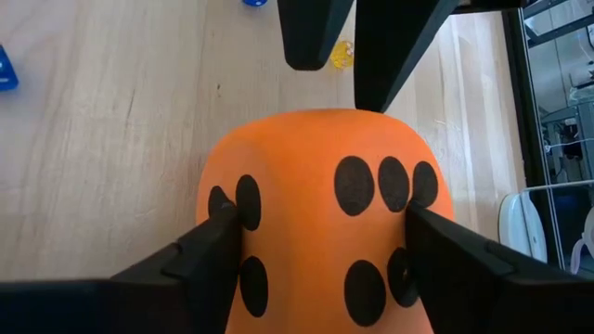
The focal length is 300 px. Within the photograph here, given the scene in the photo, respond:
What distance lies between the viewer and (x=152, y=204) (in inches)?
4.47

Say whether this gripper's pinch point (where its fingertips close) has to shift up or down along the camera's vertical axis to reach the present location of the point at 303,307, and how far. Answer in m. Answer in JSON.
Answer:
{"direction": "down", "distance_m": 0.018}

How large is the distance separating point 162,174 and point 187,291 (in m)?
0.067

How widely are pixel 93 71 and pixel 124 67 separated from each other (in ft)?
0.035

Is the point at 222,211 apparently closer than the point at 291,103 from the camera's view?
Yes

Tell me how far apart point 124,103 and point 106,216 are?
0.137ft

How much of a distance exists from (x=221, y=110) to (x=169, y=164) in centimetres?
3.4

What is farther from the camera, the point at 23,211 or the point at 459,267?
the point at 23,211

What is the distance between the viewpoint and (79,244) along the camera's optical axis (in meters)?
0.099

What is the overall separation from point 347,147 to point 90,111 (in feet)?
0.296

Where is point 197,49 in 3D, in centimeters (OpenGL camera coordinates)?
(-4.3, 5.1, -13.2)

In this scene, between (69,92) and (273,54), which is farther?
(273,54)

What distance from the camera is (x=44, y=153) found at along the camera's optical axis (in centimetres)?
9.7

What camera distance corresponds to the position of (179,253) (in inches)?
2.66

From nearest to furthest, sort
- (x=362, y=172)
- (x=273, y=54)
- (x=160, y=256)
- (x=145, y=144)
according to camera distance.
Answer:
(x=160, y=256) < (x=362, y=172) < (x=145, y=144) < (x=273, y=54)

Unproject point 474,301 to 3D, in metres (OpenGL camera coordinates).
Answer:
(0.040, -0.030, -0.067)

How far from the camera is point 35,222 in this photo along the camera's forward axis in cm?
9.4

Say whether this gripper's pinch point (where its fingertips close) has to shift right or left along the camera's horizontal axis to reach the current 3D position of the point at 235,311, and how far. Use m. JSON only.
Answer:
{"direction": "left", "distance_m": 0.030}

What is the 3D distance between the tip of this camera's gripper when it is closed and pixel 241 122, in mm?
62

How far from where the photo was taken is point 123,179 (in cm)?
10.9

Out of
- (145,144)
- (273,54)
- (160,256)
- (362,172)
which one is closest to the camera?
(160,256)

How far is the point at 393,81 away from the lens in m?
0.096

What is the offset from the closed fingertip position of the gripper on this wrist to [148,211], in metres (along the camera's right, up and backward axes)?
(-0.066, 0.001, -0.003)

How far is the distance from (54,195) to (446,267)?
0.120 metres

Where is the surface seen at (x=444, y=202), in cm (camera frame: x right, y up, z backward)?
(5.2, -1.3, -10.5)

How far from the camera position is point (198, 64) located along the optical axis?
13.1 cm

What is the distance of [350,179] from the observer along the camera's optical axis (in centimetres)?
8.4
